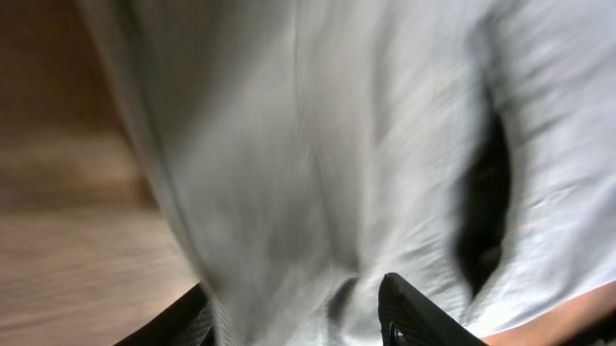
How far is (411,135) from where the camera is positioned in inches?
4.63

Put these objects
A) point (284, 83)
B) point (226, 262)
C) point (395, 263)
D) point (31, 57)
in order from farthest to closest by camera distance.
1. point (395, 263)
2. point (226, 262)
3. point (284, 83)
4. point (31, 57)

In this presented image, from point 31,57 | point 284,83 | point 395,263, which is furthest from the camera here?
point 395,263

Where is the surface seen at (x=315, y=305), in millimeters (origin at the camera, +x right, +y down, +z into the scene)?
(3, 61, 145)

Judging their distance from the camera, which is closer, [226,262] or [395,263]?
[226,262]

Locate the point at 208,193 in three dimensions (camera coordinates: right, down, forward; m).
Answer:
(-0.031, 0.006, 0.097)

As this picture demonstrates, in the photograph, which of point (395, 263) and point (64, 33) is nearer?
point (64, 33)

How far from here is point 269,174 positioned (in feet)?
0.333

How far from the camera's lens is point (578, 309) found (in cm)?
36.4

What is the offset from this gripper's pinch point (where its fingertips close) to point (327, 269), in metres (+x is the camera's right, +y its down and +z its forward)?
(0.009, 0.008, 0.040)

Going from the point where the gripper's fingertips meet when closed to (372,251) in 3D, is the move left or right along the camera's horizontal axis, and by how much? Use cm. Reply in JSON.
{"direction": "right", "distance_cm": 2.9}

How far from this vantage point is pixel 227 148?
9.2cm

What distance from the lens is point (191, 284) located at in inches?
4.49

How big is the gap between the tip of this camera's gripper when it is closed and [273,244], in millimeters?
27

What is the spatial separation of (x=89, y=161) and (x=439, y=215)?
13.9 cm

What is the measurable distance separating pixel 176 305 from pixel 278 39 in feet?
0.226

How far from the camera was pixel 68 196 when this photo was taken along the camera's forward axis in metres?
0.082

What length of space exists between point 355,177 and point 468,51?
0.196 ft

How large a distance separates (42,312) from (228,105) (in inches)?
3.45

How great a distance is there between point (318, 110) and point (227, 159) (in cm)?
3.1

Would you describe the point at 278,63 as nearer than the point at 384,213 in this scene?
Yes

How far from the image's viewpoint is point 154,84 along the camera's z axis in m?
0.076

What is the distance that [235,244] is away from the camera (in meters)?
0.111

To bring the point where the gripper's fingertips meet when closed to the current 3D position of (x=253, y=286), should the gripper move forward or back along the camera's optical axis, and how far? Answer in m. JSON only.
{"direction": "forward", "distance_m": 0.030}

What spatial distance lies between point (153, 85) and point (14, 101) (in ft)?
0.093

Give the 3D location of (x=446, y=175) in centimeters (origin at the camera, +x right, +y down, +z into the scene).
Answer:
(6.0, 0.1, 13.7)

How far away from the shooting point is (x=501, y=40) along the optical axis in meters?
0.113
